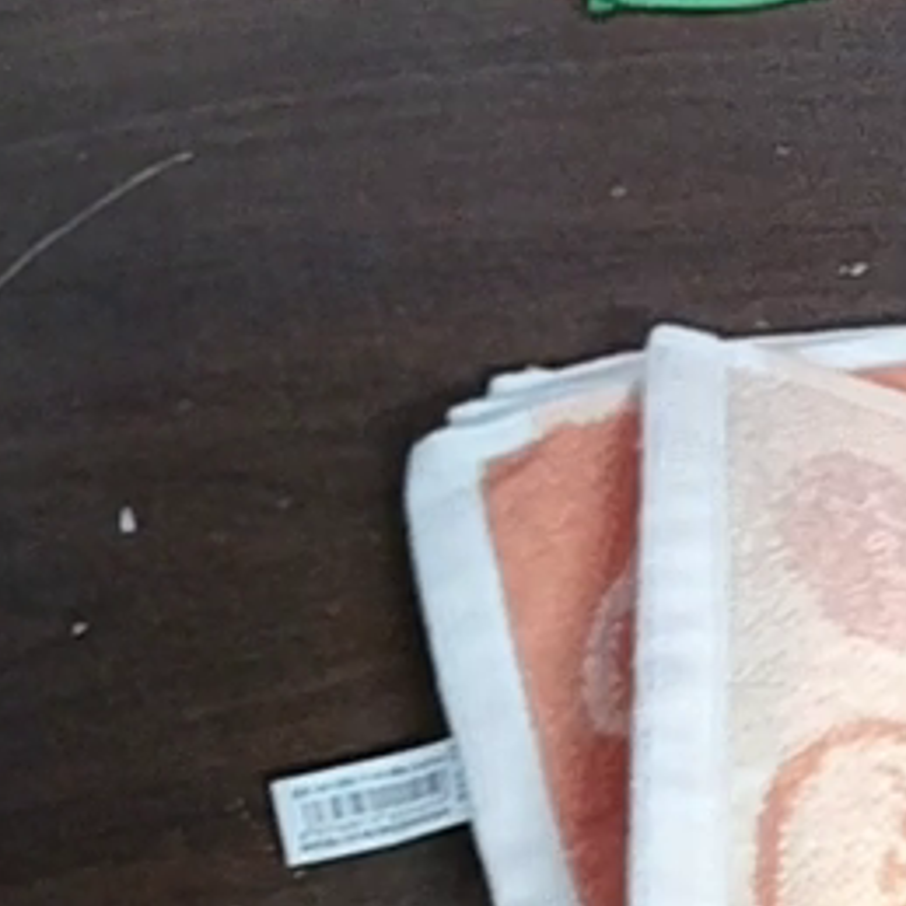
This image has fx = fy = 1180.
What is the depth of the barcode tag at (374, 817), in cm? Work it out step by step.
Real span: about 1.5 cm
Edges: (362, 764), (381, 849)
Span in the image = sqrt((381 - 362)^2 + (849 - 764)^2) = 87 px
Depth = focal length * real span / span in the image = 1180 * 1.5 / 87 = 20.3 cm
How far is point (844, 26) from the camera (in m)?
0.241
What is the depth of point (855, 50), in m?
0.239
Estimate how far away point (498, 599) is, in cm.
19.7
